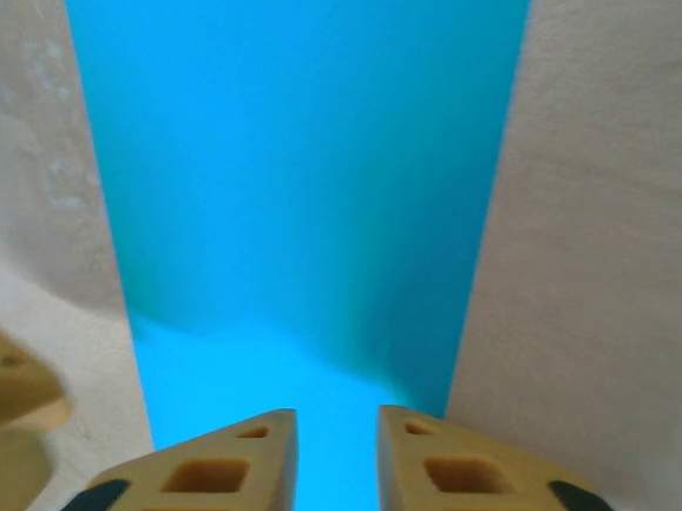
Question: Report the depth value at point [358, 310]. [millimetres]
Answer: 96 mm.

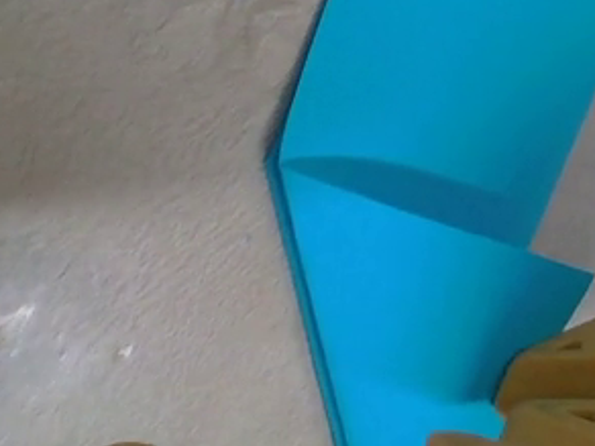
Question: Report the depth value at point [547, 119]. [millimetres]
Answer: 184 mm.

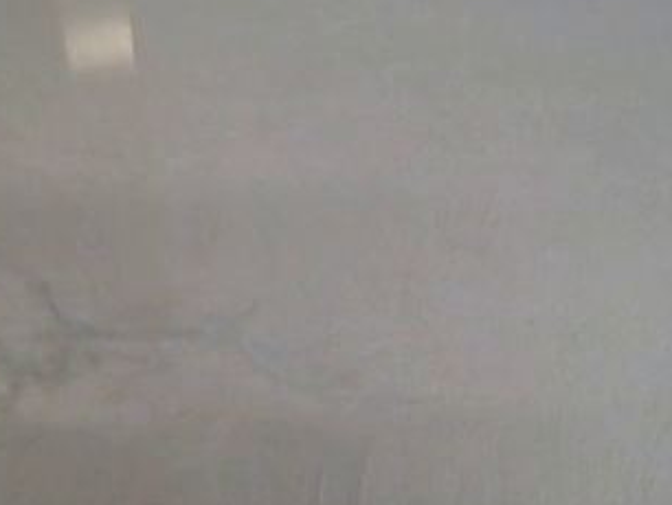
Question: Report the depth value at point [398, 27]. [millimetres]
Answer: 340 mm.

